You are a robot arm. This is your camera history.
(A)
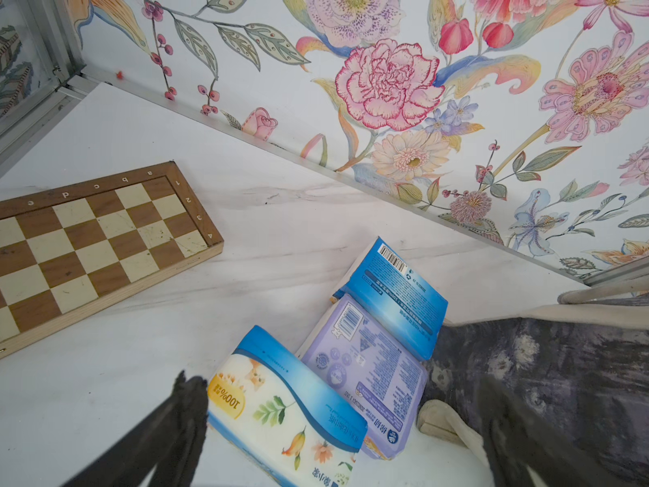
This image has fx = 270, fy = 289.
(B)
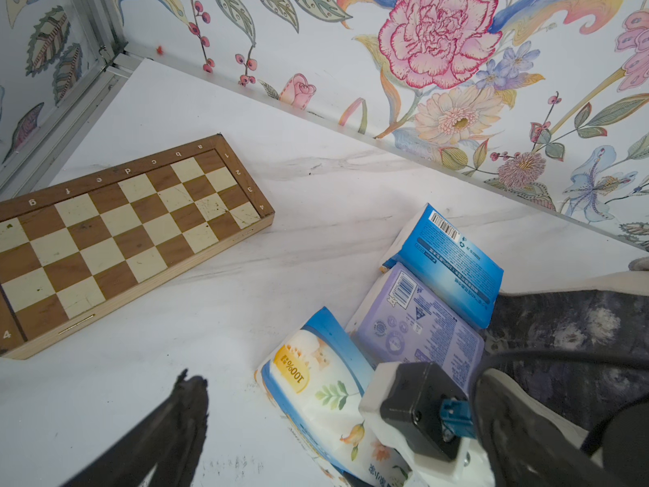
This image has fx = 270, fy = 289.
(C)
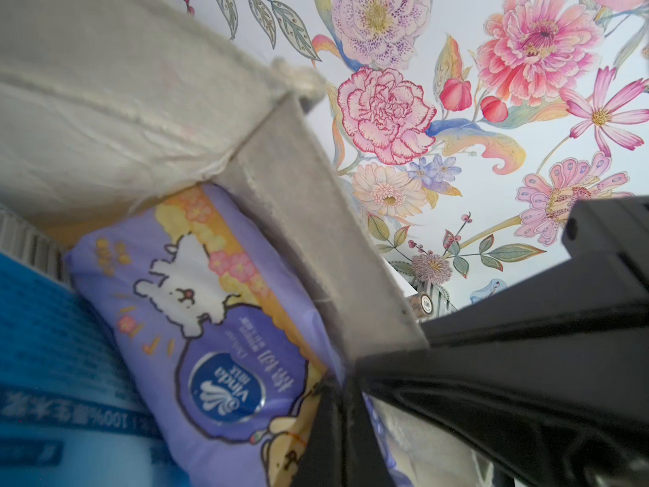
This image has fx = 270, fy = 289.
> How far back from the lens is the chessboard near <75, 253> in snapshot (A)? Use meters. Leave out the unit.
0.272
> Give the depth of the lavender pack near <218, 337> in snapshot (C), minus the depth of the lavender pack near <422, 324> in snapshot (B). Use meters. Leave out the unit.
-0.198
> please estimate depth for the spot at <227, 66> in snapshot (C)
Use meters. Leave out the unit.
0.071
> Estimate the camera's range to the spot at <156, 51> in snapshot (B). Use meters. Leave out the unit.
0.430
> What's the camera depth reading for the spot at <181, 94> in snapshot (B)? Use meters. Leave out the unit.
0.390
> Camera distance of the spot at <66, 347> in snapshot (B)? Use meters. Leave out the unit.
0.253
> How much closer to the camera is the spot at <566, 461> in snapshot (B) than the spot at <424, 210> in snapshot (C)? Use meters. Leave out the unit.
0.433
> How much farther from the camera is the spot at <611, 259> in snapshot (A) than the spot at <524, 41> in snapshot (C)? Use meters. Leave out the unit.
0.340
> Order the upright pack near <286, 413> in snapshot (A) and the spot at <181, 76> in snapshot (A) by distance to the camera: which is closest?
upright pack near <286, 413> in snapshot (A)
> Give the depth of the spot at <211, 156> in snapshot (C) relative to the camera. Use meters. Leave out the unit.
0.093
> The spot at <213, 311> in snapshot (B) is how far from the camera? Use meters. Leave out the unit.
0.295
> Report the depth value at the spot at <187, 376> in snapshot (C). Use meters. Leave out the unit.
0.089
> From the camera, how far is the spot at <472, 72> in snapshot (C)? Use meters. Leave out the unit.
0.334
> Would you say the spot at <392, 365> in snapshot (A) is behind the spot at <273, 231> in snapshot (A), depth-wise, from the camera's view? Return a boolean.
False
